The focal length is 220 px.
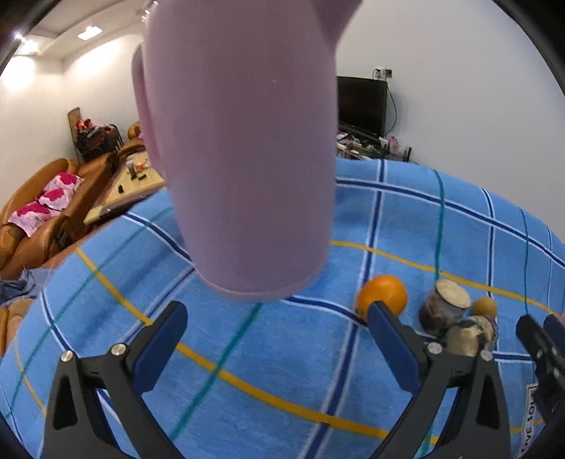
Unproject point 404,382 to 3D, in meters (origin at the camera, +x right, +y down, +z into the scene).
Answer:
(0.051, 0.056, 0.062)

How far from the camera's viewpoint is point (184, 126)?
3.60 inches

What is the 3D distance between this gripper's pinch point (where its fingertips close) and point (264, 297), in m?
0.04

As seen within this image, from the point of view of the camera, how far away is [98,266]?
0.16 m

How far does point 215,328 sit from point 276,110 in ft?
0.49

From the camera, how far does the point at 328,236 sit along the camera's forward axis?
6.95 inches

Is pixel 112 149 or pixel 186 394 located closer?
pixel 186 394

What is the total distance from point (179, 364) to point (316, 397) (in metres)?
0.10

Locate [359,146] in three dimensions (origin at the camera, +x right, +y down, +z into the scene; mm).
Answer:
(596, -684, 1363)

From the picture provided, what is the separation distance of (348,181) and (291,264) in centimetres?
14.0

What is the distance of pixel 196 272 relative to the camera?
195mm

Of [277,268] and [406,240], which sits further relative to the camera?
[406,240]

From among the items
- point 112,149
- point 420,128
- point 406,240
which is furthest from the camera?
point 112,149

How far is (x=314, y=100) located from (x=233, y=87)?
0.04 metres

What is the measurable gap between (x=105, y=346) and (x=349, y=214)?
0.28 m

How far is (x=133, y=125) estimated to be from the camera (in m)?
2.57

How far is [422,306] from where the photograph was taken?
0.461ft

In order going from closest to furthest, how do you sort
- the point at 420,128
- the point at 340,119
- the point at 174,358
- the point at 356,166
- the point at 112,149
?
the point at 174,358, the point at 356,166, the point at 420,128, the point at 340,119, the point at 112,149

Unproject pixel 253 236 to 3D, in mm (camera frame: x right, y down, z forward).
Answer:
(-14, -3, 133)

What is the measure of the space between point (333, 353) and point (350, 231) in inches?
5.27

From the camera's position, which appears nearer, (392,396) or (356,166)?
(392,396)

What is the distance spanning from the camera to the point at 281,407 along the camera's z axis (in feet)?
0.34

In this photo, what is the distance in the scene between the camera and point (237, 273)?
0.15 metres

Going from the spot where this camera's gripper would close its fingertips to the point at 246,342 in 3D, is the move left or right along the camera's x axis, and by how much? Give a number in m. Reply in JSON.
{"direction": "left", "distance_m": 0.021}

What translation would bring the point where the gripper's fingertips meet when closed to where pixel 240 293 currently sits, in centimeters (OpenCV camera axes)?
(-2.8, 0.6, 3.5)

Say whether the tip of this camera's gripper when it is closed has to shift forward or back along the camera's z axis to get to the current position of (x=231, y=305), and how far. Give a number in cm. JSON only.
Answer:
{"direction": "forward", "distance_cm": 3.8}

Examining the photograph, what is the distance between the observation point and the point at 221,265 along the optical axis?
0.499 feet
